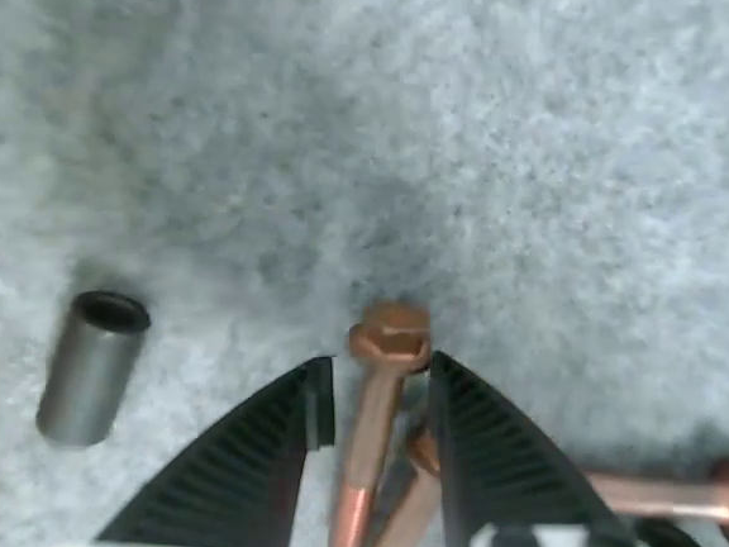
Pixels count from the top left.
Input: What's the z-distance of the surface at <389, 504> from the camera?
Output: 14.8 cm.
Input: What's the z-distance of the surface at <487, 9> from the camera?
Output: 9.7 cm.
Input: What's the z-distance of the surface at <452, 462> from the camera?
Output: 9.4 cm.
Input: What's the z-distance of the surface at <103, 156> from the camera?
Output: 10.6 cm.
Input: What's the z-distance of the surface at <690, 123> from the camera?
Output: 10.6 cm.
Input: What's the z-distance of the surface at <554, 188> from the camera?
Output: 11.1 cm.
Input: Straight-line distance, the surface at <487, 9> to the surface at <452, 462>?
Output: 7.5 cm.
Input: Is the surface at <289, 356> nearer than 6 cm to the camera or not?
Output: No.
